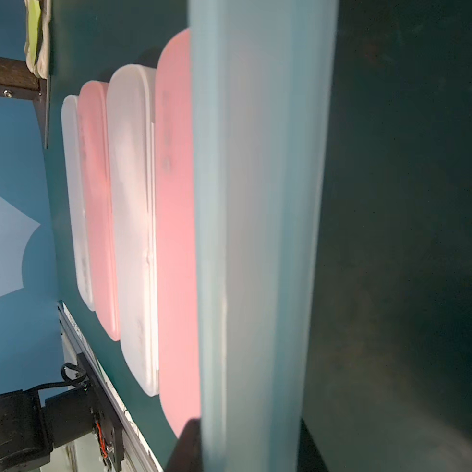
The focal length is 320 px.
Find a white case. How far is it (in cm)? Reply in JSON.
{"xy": [130, 98], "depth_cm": 19.9}
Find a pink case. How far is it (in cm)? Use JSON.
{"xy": [91, 100], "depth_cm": 26.1}
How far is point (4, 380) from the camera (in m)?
0.68
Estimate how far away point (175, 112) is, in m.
0.16
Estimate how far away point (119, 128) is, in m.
0.22
